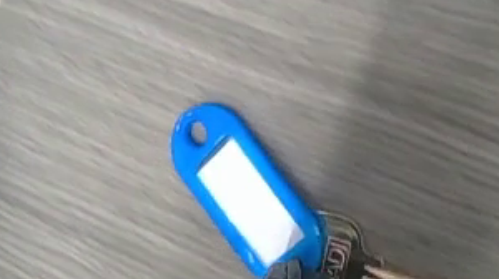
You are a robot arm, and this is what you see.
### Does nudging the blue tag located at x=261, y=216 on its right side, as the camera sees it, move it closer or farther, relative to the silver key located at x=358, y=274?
farther

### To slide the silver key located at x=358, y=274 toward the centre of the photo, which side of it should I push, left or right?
right

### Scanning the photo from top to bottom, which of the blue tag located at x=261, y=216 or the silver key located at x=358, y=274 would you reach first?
the blue tag

